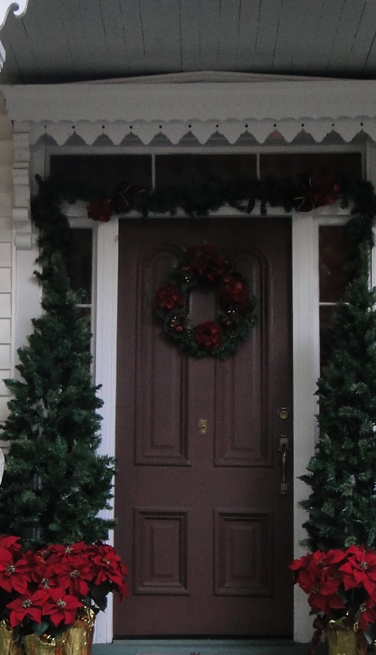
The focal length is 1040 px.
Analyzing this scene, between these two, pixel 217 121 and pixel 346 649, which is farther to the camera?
pixel 217 121

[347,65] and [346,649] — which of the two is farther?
[347,65]

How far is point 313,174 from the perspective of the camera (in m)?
5.67

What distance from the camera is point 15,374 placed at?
564 cm

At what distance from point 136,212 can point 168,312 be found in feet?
1.91

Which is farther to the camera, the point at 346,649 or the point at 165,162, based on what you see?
the point at 165,162

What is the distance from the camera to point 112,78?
5630 mm

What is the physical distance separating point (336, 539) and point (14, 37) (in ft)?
9.57

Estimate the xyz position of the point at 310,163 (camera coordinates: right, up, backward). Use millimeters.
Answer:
(680, 909, -5743)

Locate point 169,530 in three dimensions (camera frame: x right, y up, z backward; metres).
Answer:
(-0.10, -1.09, -5.63)

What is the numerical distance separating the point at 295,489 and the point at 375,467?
26.3 inches

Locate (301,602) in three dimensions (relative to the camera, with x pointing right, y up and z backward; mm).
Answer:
(592, -1435, -5465)

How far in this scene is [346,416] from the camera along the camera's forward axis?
5085 mm

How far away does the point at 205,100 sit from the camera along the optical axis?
546 centimetres

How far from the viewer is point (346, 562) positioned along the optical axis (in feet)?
14.9

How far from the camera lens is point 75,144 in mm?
5769

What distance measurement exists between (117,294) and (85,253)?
0.30 m

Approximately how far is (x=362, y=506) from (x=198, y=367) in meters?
1.25

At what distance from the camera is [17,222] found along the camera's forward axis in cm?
561

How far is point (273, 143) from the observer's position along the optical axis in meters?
5.73

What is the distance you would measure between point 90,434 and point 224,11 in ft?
7.19
